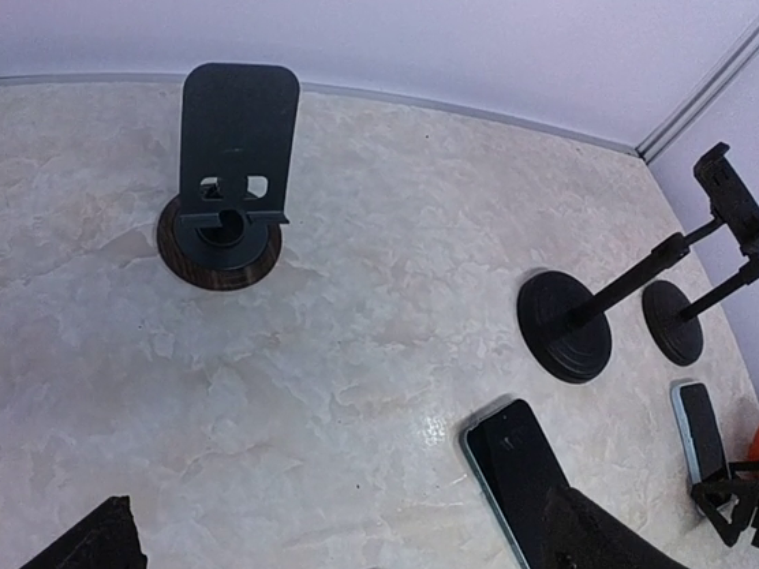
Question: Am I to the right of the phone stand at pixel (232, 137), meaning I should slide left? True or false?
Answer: True.

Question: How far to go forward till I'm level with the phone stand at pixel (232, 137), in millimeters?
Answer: Roughly 218mm.

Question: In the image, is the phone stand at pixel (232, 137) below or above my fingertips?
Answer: Above.

